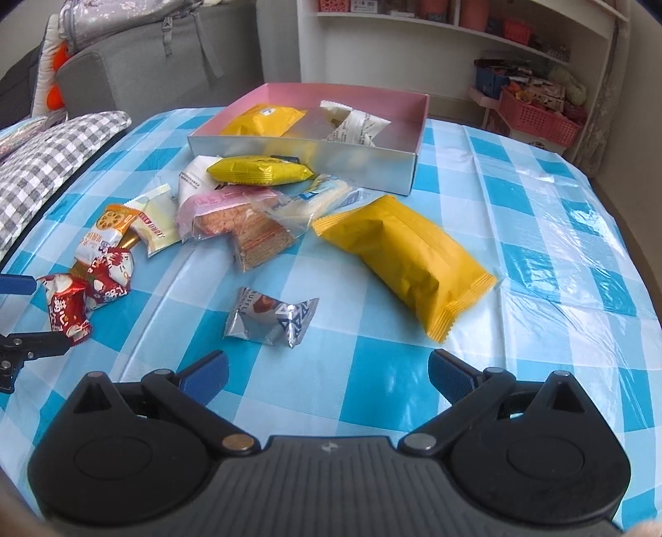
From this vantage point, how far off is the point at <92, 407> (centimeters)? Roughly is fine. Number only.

6

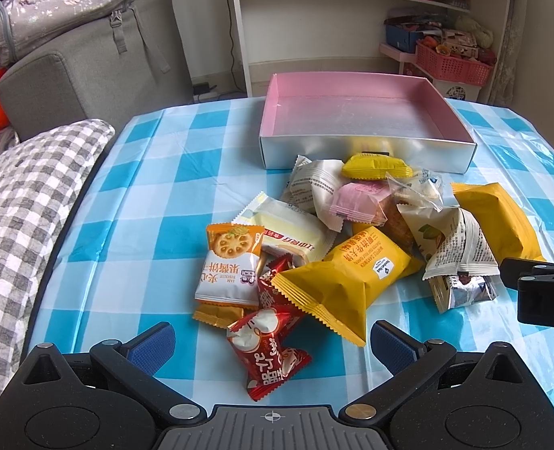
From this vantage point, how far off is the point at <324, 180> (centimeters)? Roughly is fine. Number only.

26

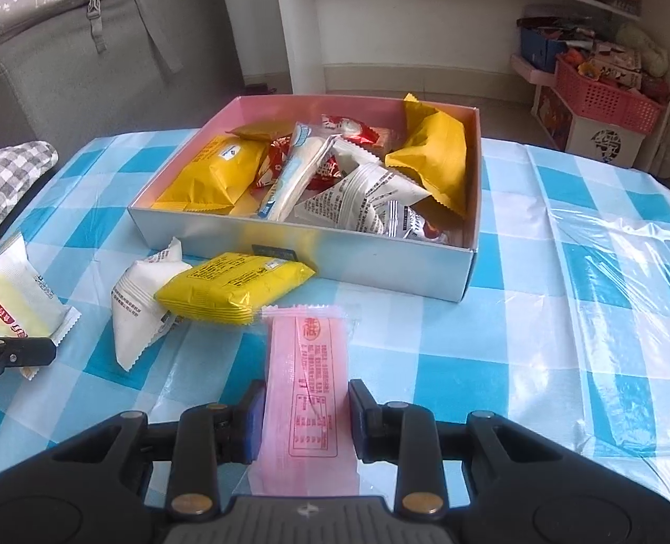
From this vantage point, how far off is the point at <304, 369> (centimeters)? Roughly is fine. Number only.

14

